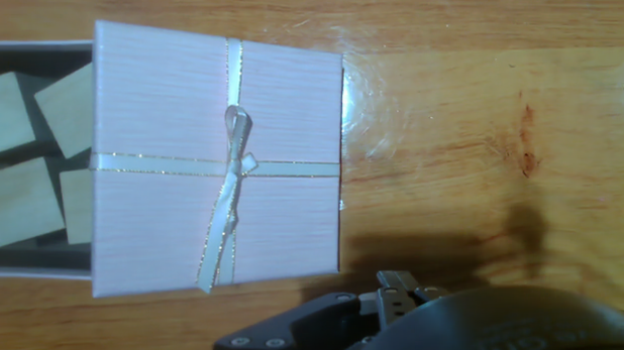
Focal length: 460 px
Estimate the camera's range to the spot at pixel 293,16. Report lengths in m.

0.340 metres.

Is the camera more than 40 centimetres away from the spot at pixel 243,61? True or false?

False.

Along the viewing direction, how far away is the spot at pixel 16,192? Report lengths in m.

0.305 metres.

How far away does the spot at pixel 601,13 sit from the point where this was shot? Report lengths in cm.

32.7 centimetres.

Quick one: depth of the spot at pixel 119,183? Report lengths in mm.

252 millimetres.

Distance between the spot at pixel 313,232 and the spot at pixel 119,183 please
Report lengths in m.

0.123 metres.

